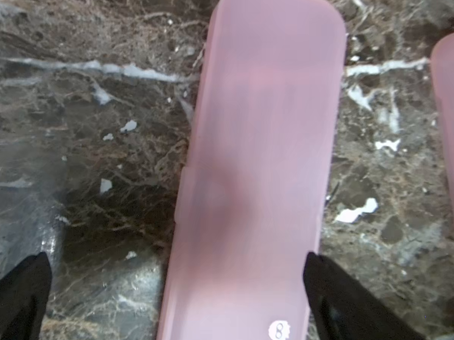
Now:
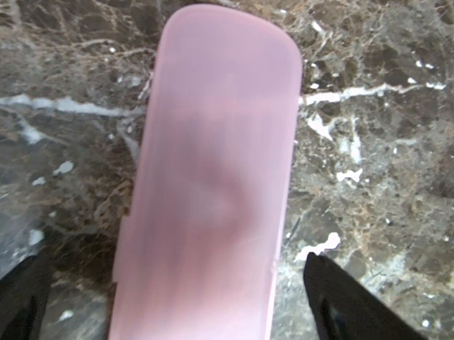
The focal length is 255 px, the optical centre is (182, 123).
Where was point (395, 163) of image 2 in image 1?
[433, 135]
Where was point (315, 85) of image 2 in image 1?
[356, 57]
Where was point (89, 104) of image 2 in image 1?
[150, 70]
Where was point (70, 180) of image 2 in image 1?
[135, 137]
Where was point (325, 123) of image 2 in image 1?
[364, 94]
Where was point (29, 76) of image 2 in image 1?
[100, 45]
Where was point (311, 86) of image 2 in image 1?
[351, 59]
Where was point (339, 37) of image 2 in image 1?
[379, 12]
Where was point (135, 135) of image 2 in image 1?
[190, 99]
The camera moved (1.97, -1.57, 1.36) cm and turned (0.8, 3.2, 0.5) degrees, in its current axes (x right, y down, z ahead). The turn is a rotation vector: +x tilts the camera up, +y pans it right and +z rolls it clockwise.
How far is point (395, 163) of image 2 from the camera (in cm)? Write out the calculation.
Same point in image 1: (433, 135)
Lens distortion: small
With the camera's turn undone = (433, 135) rotated by (-0.8, -3.2, -0.5) degrees = (407, 136)
Parallax in y = 136 - 163 = -27 px
Pixels from centre = 136 - 123 = 13 px
Depth = (focal length * move down - pixels from centre * move ahead) / parallax = (255 * (-1.57) - 13 * 1.36) / (-27) = (-400.35 - 17.68) / (-27) = -418.03 / (-27) = 15.5 cm
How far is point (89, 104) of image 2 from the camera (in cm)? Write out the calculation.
Same point in image 1: (150, 70)
Lens distortion: small
With the camera's turn undone = (150, 70) rotated by (-0.8, -3.2, -0.5) degrees = (135, 74)
Parallax in x = 135 - 89 = 46 px
Pixels from centre = 135 - 182 = -47 px
Depth = (focal length * move right - pixels from centre * move ahead) / parallax = (255 * 1.97 - (-47) * 1.36) / 46 = (502.35 - (-63.92)) / 46 = 566.27 / 46 = 12.3 cm
